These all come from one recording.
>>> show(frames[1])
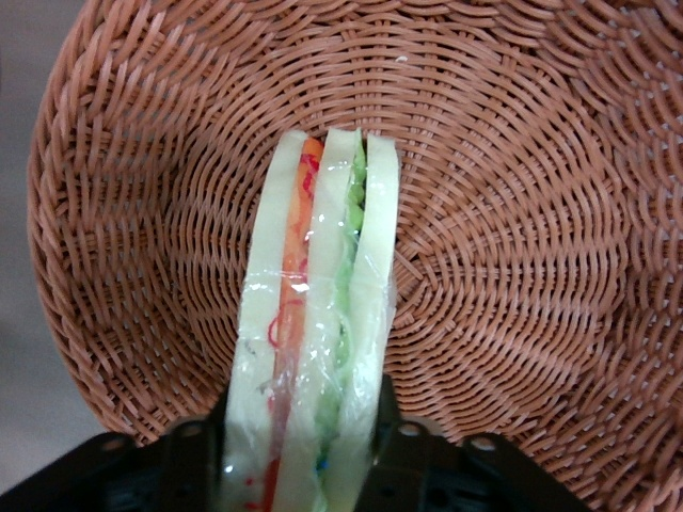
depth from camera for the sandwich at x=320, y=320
0.125 metres
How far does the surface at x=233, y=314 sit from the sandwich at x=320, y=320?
0.102 metres
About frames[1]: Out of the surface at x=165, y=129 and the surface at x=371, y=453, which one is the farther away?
the surface at x=165, y=129
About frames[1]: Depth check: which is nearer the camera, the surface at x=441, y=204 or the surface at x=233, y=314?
the surface at x=441, y=204
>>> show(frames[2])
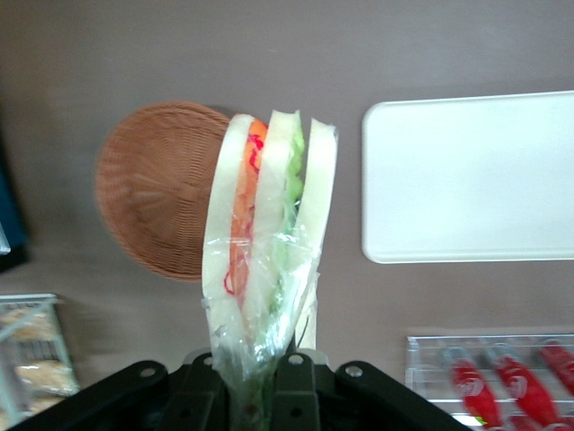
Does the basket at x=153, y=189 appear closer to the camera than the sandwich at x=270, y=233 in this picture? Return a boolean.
false
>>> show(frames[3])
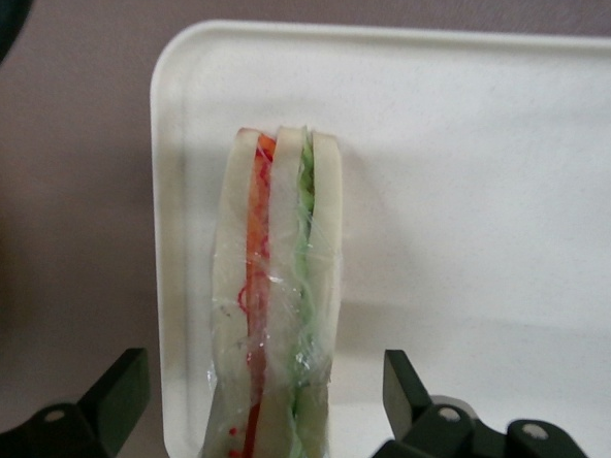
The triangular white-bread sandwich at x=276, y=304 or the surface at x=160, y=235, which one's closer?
the triangular white-bread sandwich at x=276, y=304
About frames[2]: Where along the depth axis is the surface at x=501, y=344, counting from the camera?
0.623 metres
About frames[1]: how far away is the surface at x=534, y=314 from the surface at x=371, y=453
0.109 metres
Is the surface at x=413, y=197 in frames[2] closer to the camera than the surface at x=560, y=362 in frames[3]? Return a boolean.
false
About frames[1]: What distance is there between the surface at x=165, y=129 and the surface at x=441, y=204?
0.125 metres
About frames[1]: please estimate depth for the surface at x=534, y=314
0.190 metres
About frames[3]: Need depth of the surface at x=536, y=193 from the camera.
0.174 metres
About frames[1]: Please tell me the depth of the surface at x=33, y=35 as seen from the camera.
0.196 metres
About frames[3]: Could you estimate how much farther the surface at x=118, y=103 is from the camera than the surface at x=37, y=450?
0.112 metres
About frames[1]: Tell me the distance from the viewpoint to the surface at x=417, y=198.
0.184 metres
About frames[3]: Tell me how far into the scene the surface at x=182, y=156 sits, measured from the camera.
0.200 metres
